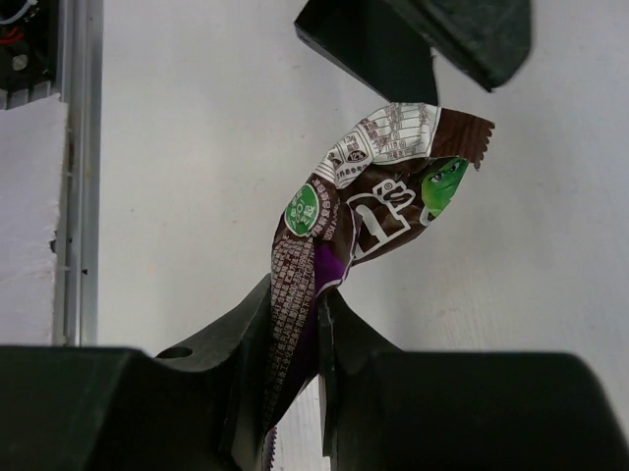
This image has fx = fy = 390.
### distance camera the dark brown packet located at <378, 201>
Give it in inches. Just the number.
4.6

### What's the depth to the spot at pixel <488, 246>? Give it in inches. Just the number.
10.2

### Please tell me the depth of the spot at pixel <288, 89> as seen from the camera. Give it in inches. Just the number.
12.9

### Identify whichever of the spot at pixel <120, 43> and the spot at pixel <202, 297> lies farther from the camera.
spot at pixel <120, 43>

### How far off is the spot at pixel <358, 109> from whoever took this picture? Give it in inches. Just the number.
12.1

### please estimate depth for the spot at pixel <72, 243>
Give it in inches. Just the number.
14.1

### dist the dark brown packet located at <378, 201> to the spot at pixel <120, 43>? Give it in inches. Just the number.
15.9

